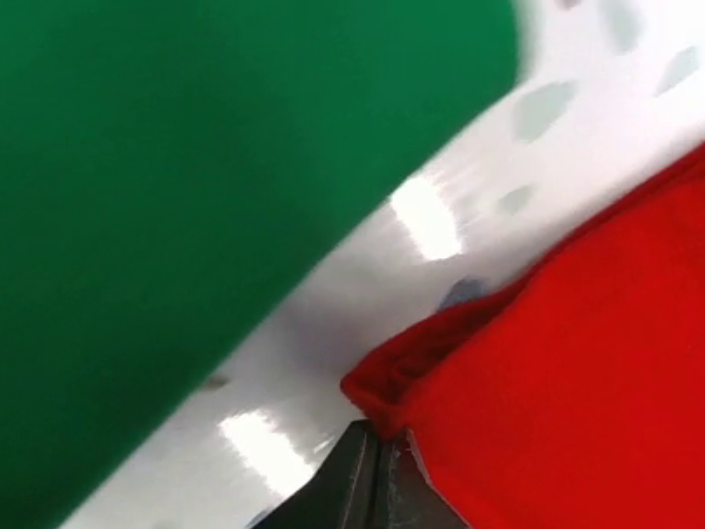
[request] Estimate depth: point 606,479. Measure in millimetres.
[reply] 175 mm, roughly.
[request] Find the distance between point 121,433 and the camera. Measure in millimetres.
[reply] Its depth is about 156 mm.
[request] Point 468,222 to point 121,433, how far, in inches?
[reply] About 3.7 in, straight-line.
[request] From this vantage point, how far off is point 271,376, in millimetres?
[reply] Maybe 160 mm.
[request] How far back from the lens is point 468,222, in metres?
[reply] Depth: 0.159 m.
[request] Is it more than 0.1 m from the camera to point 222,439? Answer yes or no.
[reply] Yes.
